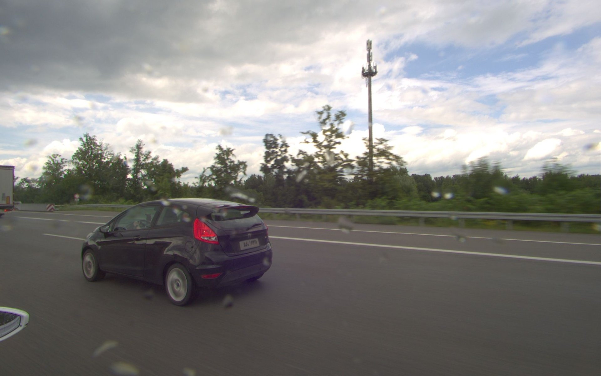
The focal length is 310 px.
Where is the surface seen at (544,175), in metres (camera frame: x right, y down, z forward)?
(14.87, -1.05, 18.77)

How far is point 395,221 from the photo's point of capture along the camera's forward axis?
17.4 metres

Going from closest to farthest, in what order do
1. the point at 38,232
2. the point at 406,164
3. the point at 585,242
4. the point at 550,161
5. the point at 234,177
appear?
the point at 585,242, the point at 38,232, the point at 550,161, the point at 406,164, the point at 234,177

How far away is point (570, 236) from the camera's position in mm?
11847

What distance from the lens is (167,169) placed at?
166 feet

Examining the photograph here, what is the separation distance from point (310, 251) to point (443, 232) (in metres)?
7.28

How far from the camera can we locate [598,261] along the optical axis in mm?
7098

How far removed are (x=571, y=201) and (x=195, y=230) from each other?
707 inches

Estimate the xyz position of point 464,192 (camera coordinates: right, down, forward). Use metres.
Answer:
(9.80, -0.05, 18.37)

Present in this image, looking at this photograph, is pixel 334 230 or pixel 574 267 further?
pixel 334 230

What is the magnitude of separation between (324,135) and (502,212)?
15.2 m

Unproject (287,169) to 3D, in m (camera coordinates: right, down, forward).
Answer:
(-1.40, -2.39, 31.48)

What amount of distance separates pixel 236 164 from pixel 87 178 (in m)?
40.1

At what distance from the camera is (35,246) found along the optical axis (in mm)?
9580

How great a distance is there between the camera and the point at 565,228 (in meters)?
13.5

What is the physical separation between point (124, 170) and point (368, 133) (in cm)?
5545

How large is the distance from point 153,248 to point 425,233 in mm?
11044

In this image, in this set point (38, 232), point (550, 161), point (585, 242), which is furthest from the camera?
point (550, 161)

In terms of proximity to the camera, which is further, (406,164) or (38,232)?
(406,164)

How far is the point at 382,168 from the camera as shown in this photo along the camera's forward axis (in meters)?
28.4

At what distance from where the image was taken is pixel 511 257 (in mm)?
7687

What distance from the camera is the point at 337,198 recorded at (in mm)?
25457

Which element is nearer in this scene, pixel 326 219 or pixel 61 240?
pixel 61 240
